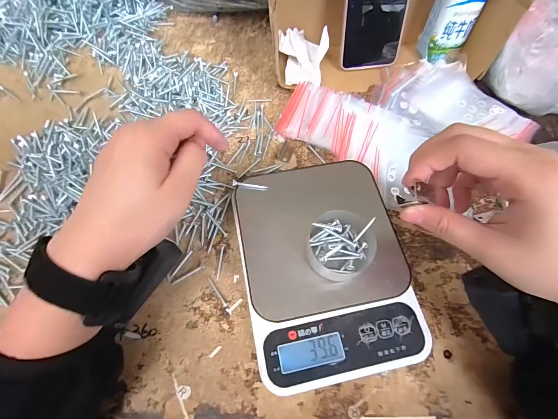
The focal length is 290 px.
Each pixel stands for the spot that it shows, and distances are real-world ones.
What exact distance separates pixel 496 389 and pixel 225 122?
0.378 metres

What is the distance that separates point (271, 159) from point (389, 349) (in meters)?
0.226

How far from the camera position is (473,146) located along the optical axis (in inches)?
6.37

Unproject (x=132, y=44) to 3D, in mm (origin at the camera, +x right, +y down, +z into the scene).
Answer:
(-203, -227, 404)

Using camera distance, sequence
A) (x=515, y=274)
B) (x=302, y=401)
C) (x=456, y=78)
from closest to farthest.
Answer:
1. (x=515, y=274)
2. (x=302, y=401)
3. (x=456, y=78)

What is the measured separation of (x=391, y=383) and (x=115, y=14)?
56.6cm

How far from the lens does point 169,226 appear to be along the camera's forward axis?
7.72 inches

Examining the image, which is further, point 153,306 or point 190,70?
point 190,70

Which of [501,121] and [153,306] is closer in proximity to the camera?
[153,306]

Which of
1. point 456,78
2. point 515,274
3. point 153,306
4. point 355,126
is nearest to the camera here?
point 515,274

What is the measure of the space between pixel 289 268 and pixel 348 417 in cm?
12.7

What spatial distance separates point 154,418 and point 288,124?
0.311m

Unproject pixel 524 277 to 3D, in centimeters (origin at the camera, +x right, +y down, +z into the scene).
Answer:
(13.9, 3.8, 16.5)

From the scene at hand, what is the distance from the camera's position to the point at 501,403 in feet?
0.804

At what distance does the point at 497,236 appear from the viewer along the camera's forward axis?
16.7cm

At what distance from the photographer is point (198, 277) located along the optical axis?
281 millimetres

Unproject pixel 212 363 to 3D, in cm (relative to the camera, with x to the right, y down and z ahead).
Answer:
(-5.7, 13.2, 25.0)

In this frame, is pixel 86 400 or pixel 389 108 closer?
pixel 86 400

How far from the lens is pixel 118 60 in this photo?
39.5 cm

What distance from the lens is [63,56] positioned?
39.9 cm

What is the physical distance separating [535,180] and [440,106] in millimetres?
270

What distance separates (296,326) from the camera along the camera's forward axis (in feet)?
0.811

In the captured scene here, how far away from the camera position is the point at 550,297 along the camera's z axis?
16.4cm
